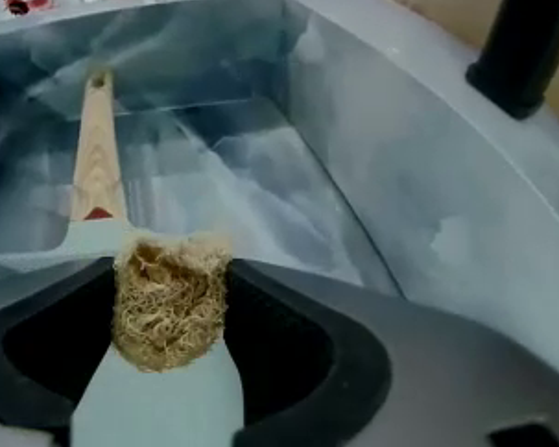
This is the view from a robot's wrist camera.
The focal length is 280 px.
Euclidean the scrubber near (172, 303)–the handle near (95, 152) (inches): 5.4
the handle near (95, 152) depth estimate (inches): 6.4
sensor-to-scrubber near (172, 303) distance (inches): 3.7
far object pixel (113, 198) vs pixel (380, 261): pixel (380, 261)
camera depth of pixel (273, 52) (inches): 10.9
